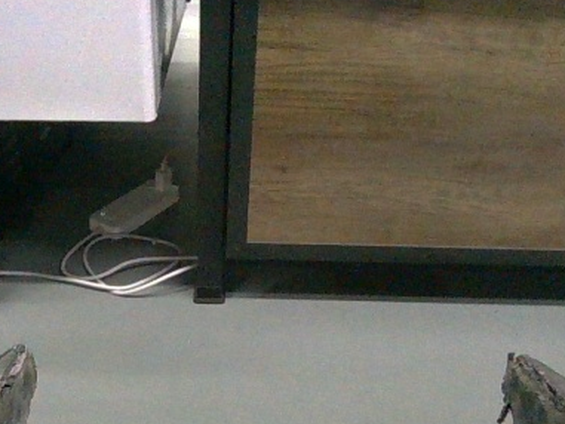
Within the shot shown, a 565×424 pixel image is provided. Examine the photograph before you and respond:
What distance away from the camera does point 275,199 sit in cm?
92.5

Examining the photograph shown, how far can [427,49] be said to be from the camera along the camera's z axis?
32.89 inches

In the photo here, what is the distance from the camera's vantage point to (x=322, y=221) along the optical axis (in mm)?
953

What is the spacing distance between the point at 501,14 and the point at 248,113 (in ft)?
1.167

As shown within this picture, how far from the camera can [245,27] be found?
2.600 ft

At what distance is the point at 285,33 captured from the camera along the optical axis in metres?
0.805

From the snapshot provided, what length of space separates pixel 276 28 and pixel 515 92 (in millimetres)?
350

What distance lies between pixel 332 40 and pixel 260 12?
10.4cm

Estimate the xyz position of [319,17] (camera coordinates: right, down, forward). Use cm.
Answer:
(4.6, -25.5, 79.9)

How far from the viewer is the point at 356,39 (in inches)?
32.21

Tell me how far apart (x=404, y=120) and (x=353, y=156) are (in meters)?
0.086

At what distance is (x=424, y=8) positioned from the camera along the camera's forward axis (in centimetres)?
80.8

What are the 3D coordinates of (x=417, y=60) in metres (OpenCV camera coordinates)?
(0.181, -0.206, 0.841)

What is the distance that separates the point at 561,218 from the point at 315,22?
0.510m

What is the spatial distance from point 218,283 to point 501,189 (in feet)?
1.518

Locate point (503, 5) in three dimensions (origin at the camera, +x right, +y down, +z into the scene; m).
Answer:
(0.284, -0.267, 0.816)

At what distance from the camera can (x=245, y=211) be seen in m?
0.921

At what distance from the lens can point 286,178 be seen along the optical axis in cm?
90.9
